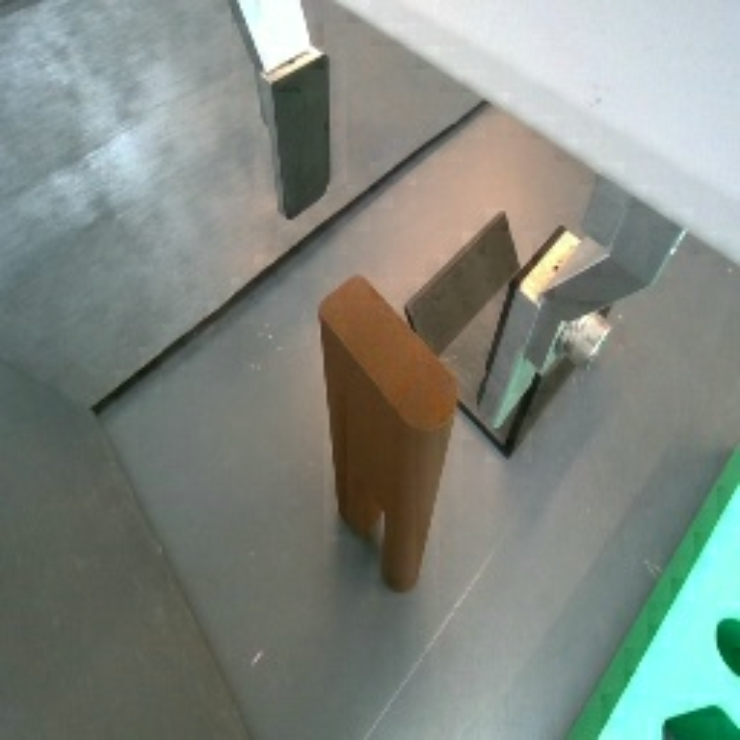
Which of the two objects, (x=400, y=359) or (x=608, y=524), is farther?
(x=608, y=524)

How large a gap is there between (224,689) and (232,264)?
0.24 metres

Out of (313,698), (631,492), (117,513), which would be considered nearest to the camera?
(313,698)

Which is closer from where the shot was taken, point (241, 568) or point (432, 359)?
point (432, 359)

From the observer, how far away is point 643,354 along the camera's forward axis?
36.0 cm

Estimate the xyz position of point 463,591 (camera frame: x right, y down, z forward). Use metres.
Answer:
(0.064, 0.102, 0.281)

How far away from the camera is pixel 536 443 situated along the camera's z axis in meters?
0.33

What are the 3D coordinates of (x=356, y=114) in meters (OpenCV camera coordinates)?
(-0.004, -0.186, 0.431)

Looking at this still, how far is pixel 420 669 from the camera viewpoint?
26.1 cm

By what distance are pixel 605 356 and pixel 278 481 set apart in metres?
0.26

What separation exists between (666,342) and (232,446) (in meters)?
0.35

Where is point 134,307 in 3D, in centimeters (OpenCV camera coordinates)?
(-17.3, -3.7, 34.3)

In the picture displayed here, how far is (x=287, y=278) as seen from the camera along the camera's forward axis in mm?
399

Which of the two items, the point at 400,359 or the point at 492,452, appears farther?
the point at 492,452

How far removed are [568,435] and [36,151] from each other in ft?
1.34

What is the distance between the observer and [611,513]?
0.30 metres

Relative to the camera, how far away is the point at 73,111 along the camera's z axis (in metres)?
0.32

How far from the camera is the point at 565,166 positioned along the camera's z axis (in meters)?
0.47

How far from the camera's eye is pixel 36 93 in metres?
0.31

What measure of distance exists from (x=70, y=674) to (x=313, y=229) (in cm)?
30.2

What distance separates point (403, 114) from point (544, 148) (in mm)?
157

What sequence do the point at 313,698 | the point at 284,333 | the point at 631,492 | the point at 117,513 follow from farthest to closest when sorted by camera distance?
the point at 284,333
the point at 631,492
the point at 117,513
the point at 313,698

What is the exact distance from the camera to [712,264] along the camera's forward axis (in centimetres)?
40.4
